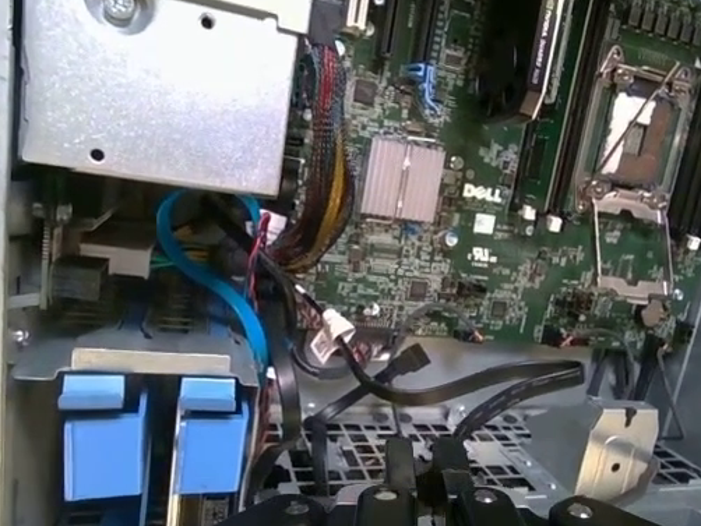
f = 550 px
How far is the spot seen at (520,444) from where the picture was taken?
roughly 0.34 m
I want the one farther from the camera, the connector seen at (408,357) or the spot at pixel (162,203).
the connector seen at (408,357)
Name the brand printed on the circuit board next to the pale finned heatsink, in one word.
Dell
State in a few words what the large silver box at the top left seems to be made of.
Bare sheet metal
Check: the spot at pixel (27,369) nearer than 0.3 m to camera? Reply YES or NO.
YES
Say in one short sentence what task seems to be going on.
A robot gripper seems to be working on the inside of an open computer.
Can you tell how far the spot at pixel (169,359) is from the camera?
roughly 0.17 m
